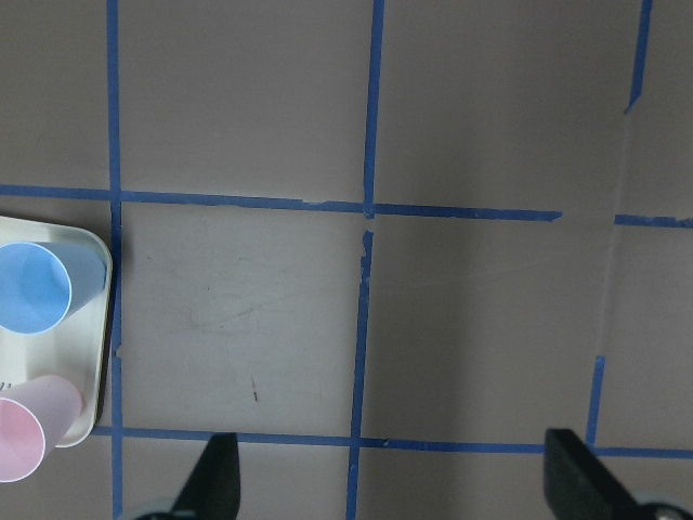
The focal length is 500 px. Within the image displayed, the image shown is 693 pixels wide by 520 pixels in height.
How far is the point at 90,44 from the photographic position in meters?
0.456

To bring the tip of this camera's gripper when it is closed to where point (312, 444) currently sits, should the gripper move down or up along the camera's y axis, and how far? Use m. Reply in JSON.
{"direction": "down", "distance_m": 0.129}

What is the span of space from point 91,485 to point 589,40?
2.148ft

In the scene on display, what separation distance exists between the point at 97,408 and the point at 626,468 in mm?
544

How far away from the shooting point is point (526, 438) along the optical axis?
51.4 centimetres

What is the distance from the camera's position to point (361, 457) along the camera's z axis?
1.689 feet

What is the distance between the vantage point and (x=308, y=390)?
504 millimetres

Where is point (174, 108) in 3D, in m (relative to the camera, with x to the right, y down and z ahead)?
(-0.162, -0.142, 0.465)

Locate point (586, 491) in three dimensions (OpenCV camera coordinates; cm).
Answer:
(5.6, 5.5, 11.9)

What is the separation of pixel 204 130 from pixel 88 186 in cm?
12.3

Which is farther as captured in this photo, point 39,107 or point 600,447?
point 600,447

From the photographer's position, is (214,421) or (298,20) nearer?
(298,20)

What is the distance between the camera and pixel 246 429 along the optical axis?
509 mm

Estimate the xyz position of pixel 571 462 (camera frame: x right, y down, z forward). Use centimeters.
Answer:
(5.6, 5.1, 12.7)

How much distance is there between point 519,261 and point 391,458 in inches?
9.36

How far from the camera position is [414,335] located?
497mm

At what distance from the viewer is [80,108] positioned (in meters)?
0.464

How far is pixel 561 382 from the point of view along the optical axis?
506 millimetres

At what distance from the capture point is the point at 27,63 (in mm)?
458

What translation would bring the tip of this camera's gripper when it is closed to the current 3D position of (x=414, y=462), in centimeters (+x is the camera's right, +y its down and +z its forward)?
(5.4, 14.8, 35.6)

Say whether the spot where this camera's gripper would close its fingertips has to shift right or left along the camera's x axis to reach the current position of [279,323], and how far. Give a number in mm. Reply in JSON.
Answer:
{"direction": "left", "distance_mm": 81}

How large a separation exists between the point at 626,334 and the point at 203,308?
0.420 meters

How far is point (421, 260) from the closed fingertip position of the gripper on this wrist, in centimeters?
33.7

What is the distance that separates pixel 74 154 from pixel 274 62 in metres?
0.206

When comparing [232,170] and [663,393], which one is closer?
[232,170]
